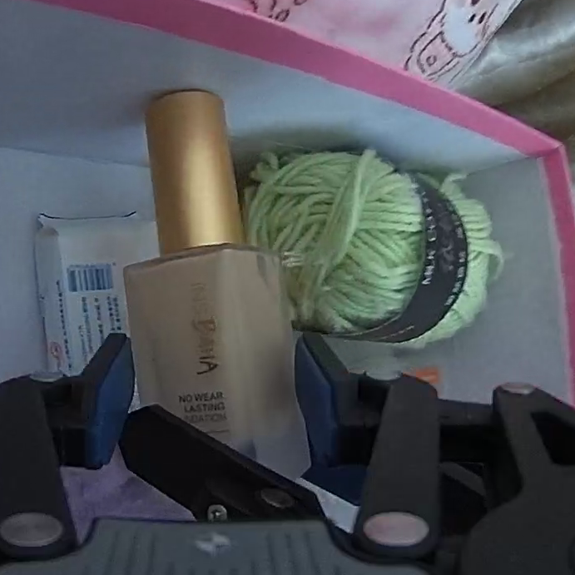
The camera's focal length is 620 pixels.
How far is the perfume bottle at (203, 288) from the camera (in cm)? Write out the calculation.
True size ≈ 3.9 cm
Edges: (127, 298), (281, 278)
Size in pixels = √((281 - 127)² + (298 - 278)²) = 155 px
Depth = focal length · true size / size in pixels = 620 · 3.9 / 155 = 15.6 cm
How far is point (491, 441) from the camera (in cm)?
8.9
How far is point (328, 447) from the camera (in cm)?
10.6
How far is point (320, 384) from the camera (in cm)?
11.8
